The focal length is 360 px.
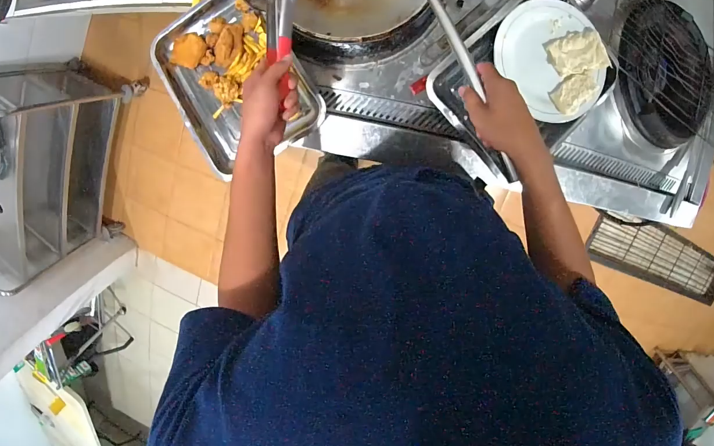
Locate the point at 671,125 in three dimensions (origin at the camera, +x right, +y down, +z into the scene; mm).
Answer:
(805, -206, 614)

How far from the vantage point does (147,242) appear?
1.824 meters

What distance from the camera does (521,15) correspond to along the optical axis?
1.629 feet

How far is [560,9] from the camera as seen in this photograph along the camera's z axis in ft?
1.548

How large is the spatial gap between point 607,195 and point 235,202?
0.789m

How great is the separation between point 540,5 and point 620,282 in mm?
2012

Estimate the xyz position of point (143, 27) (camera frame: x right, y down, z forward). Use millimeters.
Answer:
(-996, -874, 1251)

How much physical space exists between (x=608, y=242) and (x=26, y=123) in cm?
261.4

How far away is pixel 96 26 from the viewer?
115.6 cm

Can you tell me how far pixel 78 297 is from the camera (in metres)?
1.291

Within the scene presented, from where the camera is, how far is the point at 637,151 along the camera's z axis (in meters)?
0.683

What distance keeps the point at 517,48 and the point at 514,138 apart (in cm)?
25.8

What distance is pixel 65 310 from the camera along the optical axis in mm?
1218

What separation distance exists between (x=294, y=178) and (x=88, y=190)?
101.0 cm

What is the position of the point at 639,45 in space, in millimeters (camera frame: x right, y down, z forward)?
(653, -369, 544)

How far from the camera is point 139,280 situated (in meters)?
1.789

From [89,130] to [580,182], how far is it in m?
1.764

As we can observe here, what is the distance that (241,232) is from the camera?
457 mm
